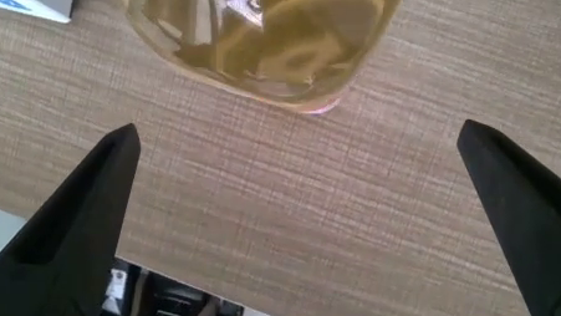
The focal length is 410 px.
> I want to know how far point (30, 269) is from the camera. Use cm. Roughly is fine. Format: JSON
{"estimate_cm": 7}
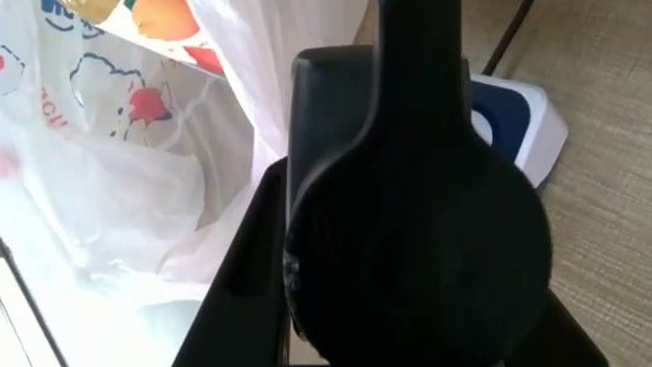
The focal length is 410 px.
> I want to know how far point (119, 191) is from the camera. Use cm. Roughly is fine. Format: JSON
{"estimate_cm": 34}
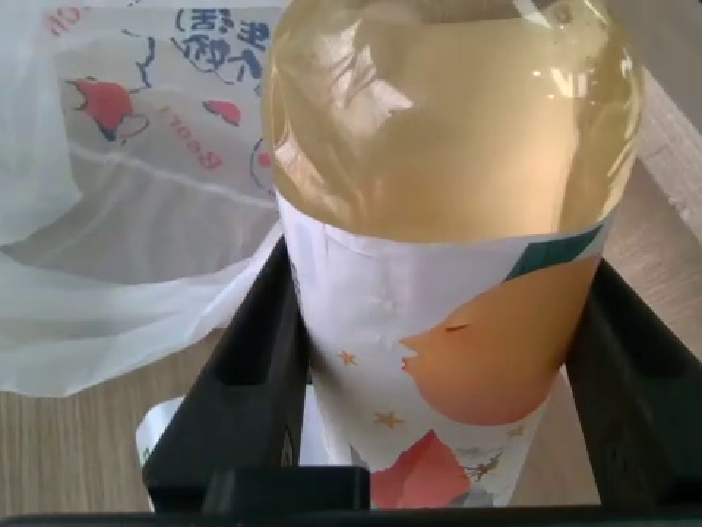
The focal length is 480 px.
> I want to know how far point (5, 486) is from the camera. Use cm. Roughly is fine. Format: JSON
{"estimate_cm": 26}
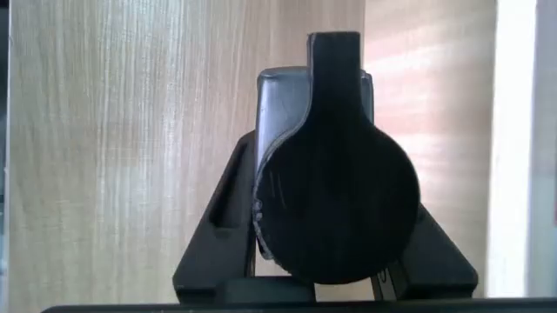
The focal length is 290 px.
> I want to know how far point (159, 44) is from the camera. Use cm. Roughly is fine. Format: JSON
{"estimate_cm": 30}
